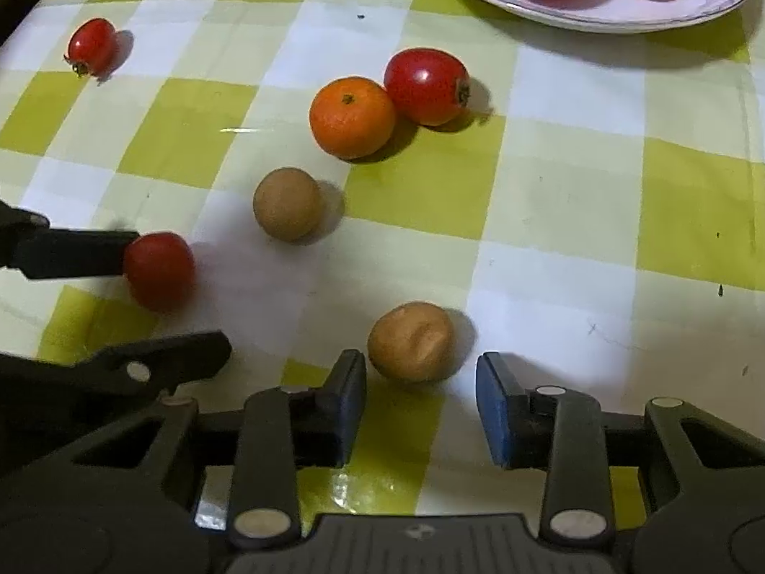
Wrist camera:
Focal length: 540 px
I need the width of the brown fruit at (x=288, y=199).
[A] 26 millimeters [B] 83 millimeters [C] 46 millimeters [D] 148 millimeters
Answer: A
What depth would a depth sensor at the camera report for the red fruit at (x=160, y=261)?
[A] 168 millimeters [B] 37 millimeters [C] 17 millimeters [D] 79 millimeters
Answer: A
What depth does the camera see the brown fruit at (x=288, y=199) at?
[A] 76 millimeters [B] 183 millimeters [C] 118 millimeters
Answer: B
